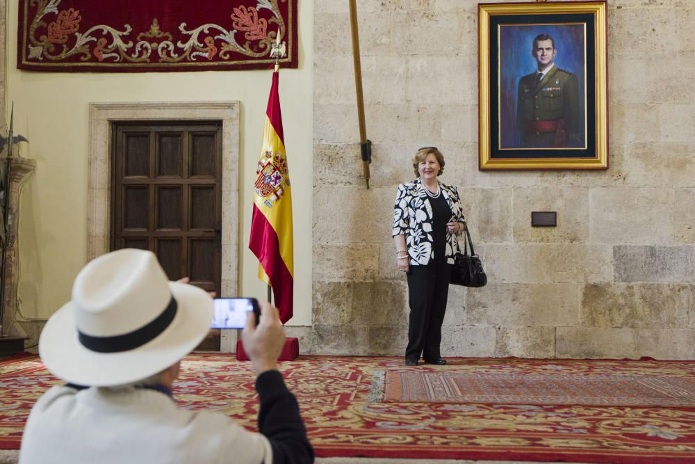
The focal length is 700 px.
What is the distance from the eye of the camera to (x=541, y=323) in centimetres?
626

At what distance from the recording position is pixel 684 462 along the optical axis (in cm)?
243

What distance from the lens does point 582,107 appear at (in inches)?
250

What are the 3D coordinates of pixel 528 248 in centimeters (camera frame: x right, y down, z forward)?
(163, 14, 631)

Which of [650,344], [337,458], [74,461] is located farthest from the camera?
[650,344]

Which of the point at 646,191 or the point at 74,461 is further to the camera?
the point at 646,191

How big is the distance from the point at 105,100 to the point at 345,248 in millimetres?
2698

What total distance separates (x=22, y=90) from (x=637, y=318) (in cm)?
609

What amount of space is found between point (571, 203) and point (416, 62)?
6.23 feet

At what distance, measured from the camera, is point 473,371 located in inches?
200

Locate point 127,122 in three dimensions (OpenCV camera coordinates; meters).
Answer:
(-2.11, -1.05, 6.74)

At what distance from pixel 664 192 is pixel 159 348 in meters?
6.05

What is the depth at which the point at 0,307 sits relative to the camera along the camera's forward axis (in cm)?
624

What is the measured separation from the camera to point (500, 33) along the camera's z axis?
6402 millimetres

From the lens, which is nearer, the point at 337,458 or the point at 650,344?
the point at 337,458

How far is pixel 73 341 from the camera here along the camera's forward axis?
3.88 feet

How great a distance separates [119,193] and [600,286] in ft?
14.9

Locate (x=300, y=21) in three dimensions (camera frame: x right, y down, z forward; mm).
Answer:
(-442, -1977, 6617)

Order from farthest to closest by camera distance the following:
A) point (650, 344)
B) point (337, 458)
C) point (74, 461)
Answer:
point (650, 344)
point (337, 458)
point (74, 461)

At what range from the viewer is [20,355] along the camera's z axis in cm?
622

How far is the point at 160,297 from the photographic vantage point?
1146 millimetres

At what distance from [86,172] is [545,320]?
4.48 meters

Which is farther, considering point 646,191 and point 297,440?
point 646,191
